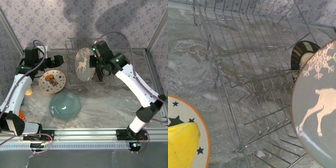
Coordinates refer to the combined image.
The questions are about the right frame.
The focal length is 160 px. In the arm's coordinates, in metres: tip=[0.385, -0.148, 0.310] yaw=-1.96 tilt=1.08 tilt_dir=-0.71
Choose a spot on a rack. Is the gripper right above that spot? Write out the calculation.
Rack: at (245, 47)
Where the gripper would land: (203, 155)
Gap right in the image ≈ 0.055 m
Gap up in the image ≈ 0.291 m
Image right, in the arm's axes = (cos(yaw), sin(yaw)) = (cos(-1.96), sin(-1.96)) = (-0.379, -0.925)
Image up, in the arm's axes = (-sin(yaw), cos(yaw)) = (0.925, -0.379)
Move = gap right · image right + gap up · image up = 0.055 · (-0.379, -0.925) + 0.291 · (0.925, -0.379) = (0.248, -0.161) m
Goal = tip + move = (0.385, -0.148) + (0.248, -0.161) = (0.633, -0.309) m
Distance to move = √(0.248² + (-0.161)²) = 0.296 m
Lined up (within 0.02 m)? 0.296 ≥ 0.02, so no
